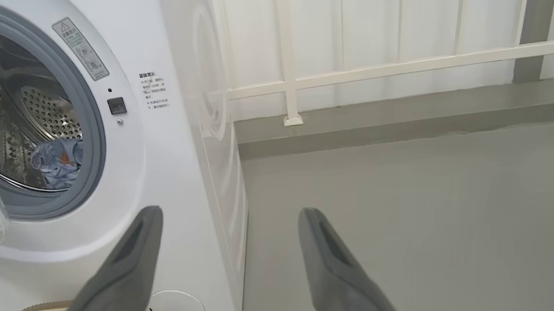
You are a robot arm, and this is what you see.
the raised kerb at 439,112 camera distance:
1.329 metres
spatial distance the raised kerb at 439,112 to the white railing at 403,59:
0.235 metres
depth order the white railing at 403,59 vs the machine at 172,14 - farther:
The white railing
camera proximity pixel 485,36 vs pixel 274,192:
Pixel 274,192
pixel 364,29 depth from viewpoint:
1.340 metres
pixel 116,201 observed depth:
0.504 metres
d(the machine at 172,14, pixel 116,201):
0.286 metres
